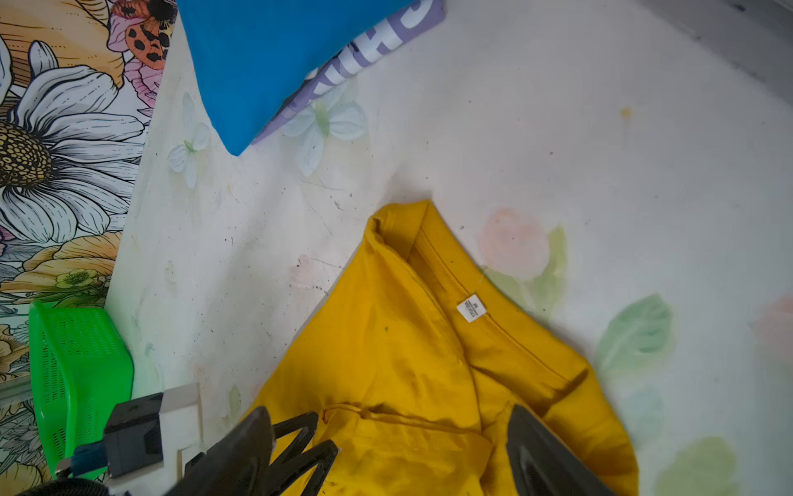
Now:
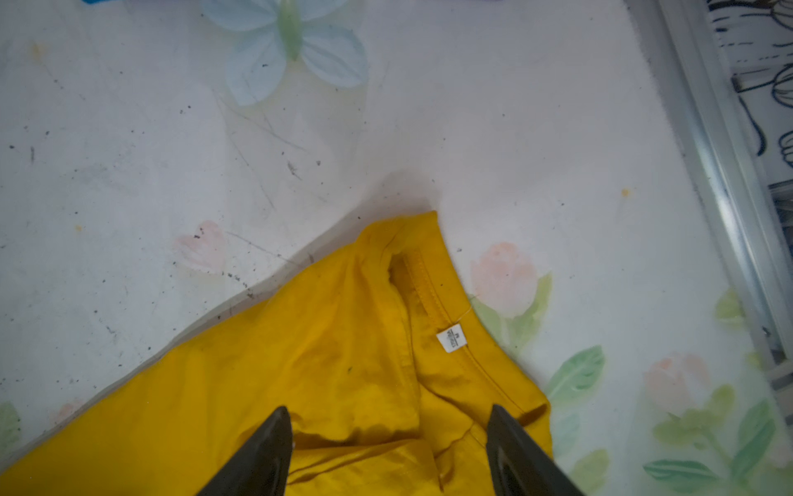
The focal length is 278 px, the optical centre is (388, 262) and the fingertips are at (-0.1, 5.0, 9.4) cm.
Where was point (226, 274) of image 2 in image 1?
[315, 287]
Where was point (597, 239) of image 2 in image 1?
[607, 174]
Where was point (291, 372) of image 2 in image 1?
[356, 347]
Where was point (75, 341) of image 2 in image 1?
[255, 343]
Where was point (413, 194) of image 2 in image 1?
[415, 194]
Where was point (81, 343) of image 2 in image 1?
[258, 344]
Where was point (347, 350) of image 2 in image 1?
[380, 312]
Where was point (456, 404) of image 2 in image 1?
[492, 375]
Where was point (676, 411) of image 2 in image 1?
out of view
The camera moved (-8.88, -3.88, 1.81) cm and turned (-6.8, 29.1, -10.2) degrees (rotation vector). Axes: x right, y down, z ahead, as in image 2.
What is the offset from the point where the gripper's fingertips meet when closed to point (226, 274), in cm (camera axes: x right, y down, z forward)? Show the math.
Match in image 1: (315, 287)
Lens distortion: small
With the camera's turn undone = (315, 287) rotated by (6.8, -29.1, 10.2) degrees = (121, 223)
Disparity in x = 121 - 226 = -105 px
Pixels from centre = 121 - 388 = -267 px
Depth = (focal length * move right - pixels from centre * move ahead) / disparity = (278 * (-8.88) - (-267) * 1.81) / (-105) = (-2468.64 - (-483.27)) / (-105) = -1985.37 / (-105) = 18.9 cm
Right of the camera = (x - centre x) * depth / focal length = (226 - 388) * 18.9 / 278 = -11.0 cm
Down from the camera = (y - centre y) * depth / focal length = (274 - 262) * 18.9 / 278 = 0.8 cm
Offset = (right, down, depth) - fingertips = (-11.0, 0.8, 18.9) - (-0.1, 5.0, 9.4) = (-10.9, -4.2, 9.5) cm
Between the fingers? no
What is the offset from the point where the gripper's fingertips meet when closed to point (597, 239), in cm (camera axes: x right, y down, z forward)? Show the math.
Match in image 1: (607, 174)
Lens distortion: small
With the camera's turn undone = (607, 174) rotated by (6.8, -29.1, 10.2) degrees = (448, 182)
Disparity in x = 448 - 597 = -149 px
Pixels from centre = 448 - 388 = 60 px
Depth = (focal length * move right - pixels from centre * move ahead) / disparity = (278 * (-8.88) - 60 * 1.81) / (-149) = (-2468.64 - 108.6) / (-149) = -2577.24 / (-149) = 17.3 cm
Right of the camera: about 13.1 cm
Down from the camera: about -1.3 cm
Offset = (right, down, depth) - fingertips = (13.1, -1.3, 17.3) - (-0.1, 5.0, 9.4) = (13.2, -6.3, 7.9) cm
Between the fingers? no
